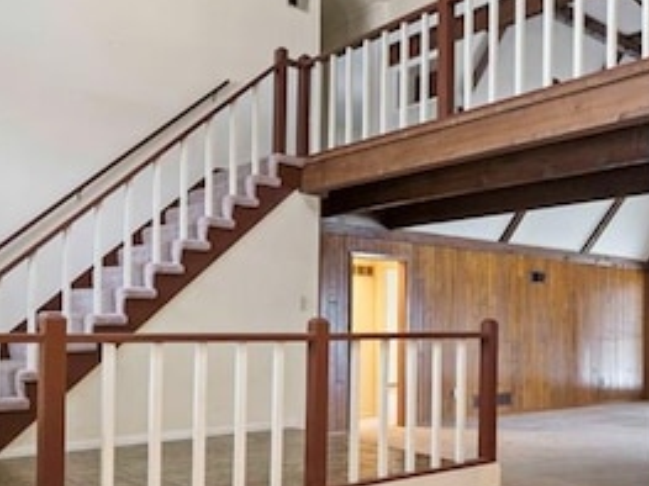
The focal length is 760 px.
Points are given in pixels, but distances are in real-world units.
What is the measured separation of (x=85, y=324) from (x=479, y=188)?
3.11 metres

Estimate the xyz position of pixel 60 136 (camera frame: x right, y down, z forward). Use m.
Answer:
(-2.22, -0.88, 6.77)

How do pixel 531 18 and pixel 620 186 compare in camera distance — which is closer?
pixel 620 186

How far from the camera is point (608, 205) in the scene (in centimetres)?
988

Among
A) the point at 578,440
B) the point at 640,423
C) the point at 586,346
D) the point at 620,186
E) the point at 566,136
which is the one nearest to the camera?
the point at 566,136

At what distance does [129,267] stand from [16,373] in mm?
1145

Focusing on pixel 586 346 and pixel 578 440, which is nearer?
pixel 578 440

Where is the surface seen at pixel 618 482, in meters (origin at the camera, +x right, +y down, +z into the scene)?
(2.03, 1.65, 4.97)

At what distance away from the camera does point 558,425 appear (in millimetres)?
8086

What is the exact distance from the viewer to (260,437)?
6229mm

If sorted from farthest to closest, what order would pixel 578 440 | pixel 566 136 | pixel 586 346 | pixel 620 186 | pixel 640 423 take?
1. pixel 586 346
2. pixel 640 423
3. pixel 578 440
4. pixel 620 186
5. pixel 566 136

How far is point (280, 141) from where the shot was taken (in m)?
6.94

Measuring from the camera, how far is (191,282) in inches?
243

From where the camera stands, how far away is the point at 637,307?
37.3ft

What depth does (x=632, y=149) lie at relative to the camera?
4.47 meters

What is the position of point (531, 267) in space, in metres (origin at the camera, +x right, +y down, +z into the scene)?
(2.75, 0.34, 9.81)

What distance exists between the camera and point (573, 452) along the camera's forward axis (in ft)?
20.5

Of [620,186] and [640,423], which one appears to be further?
[640,423]

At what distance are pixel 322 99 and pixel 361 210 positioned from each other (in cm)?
148

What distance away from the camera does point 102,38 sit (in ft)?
23.0

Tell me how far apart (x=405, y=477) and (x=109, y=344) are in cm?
190

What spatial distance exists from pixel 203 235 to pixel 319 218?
4.09 ft

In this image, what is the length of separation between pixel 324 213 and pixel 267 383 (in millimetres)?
1734
